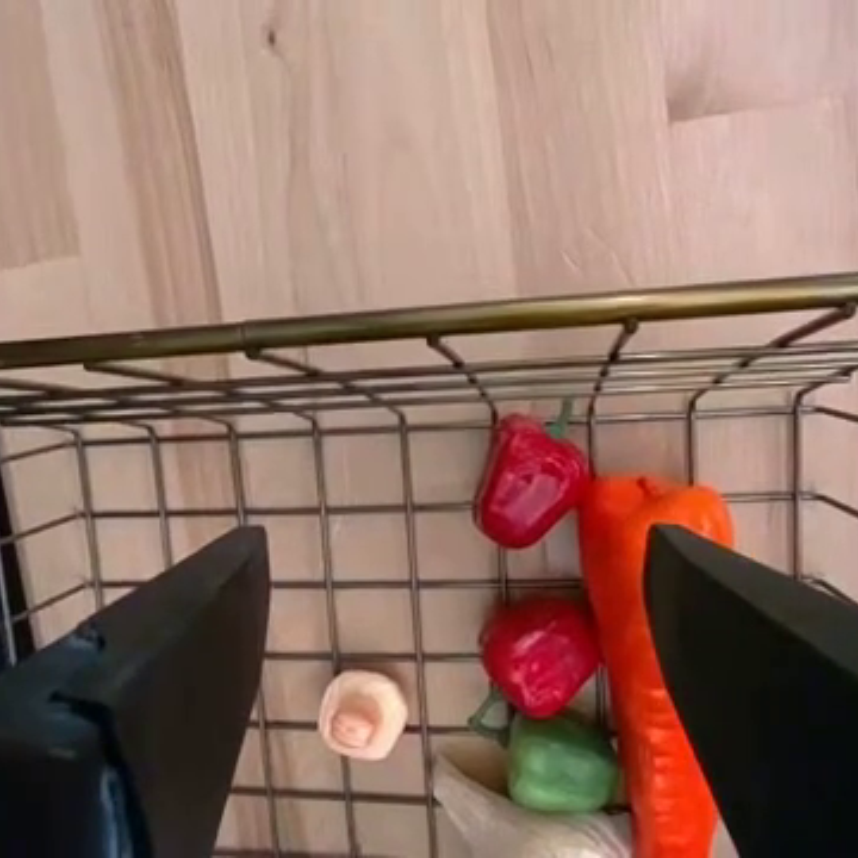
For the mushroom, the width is 0.03 meters.
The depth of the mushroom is 0.25 meters.
